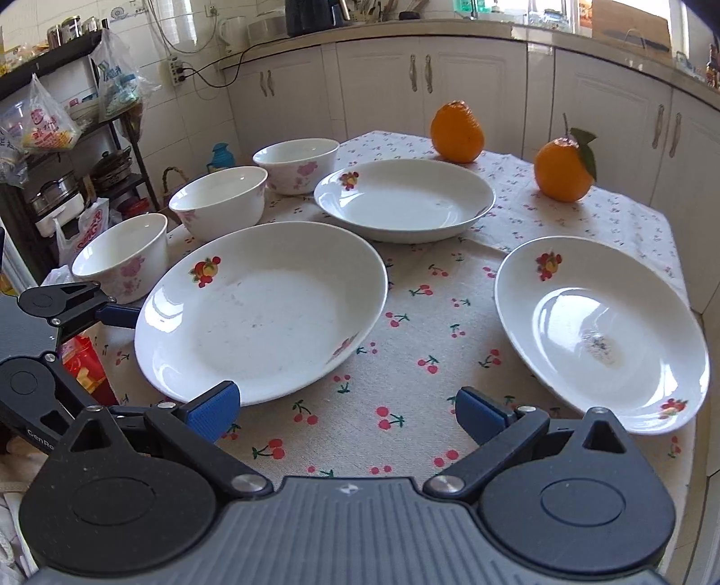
the depth at the red package seen at (85, 364)? A rough figure will do. Spell it out. -> Forty centimetres
Next, the distance between the red package seen at (85, 364) and the large plate seen at (261, 310). A rough figure will do. Spell it out. -> Forty centimetres
Okay, how far behind the large plate seen at (261, 310) does the spot at (242, 170) sit? A rough figure will do. Spell it out. -> Eleven centimetres
Distance from the spot at (430, 100) to the spot at (578, 535)? A rough figure will do. Spell it out. -> One hundred twenty-five centimetres
